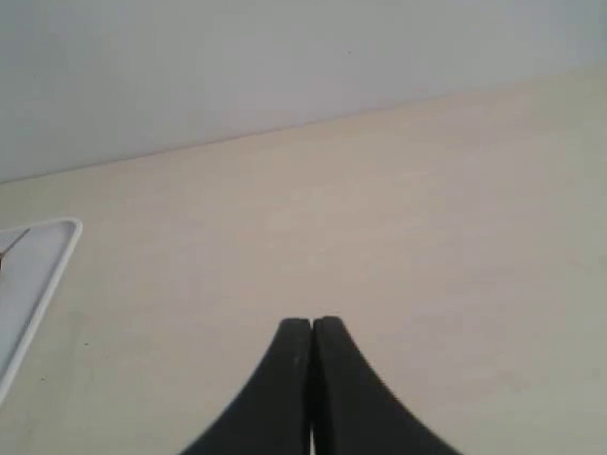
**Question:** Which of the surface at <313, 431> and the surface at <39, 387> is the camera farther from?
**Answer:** the surface at <39, 387>

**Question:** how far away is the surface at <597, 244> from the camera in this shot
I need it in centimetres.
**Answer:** 39 cm

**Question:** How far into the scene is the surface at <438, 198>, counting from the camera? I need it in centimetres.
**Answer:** 47 cm

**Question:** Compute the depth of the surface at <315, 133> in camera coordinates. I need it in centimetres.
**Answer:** 62 cm

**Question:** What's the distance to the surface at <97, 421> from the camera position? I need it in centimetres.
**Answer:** 34 cm

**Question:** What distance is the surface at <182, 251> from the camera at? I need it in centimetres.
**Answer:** 47 cm

